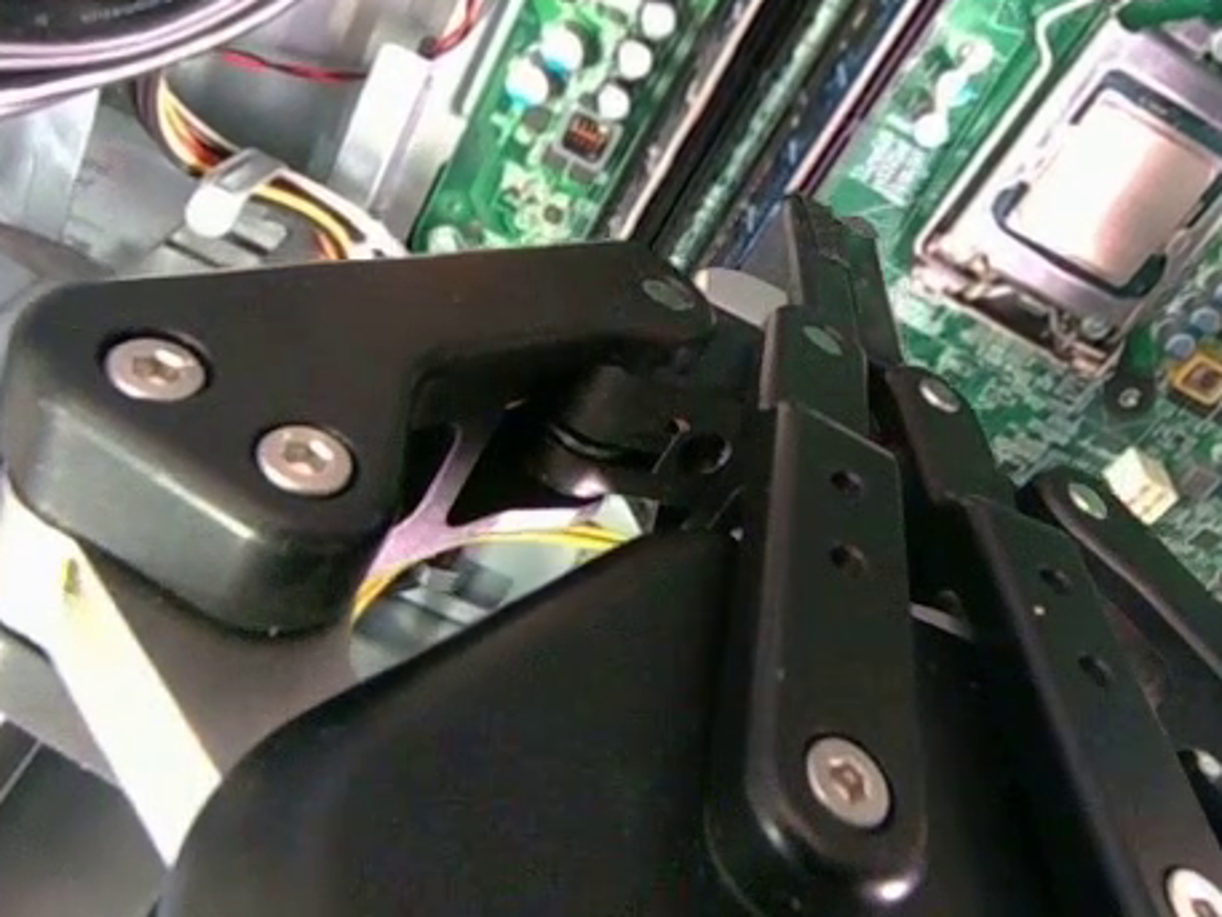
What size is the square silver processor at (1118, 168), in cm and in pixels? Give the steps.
Physical span ≈ 6.6 cm
Edge pixels: (993, 322), (1208, 59)
Apparent span = sqrt((1208 - 993)^2 + (322 - 59)^2) = 340 px
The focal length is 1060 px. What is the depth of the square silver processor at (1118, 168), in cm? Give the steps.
Distance from the camera = focal length * physical span / apparent span = 1060 * 6.6 / 340 = 20.6 cm
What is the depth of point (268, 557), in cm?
6.9
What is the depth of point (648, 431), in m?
0.113
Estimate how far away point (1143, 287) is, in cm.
22.1
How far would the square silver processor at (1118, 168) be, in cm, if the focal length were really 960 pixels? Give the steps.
Distance from the camera = focal length * physical span / apparent span = 960 * 6.6 / 340 = 18.6 cm
